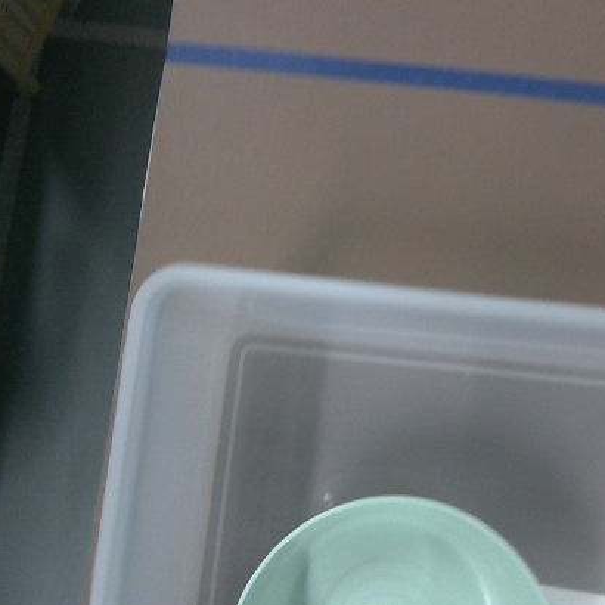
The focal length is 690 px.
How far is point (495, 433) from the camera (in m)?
0.291
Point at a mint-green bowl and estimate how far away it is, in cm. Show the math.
Position in the image: (384, 590)
Endpoints: (254, 572), (530, 572)
Apparent size = 530 - 254 = 276 px
Physical size ≈ 10.9 cm
Depth = focal length × physical size / apparent size = 690 × 10.9 / 276 = 27.2 cm
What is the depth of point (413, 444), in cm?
29.2
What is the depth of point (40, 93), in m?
1.138
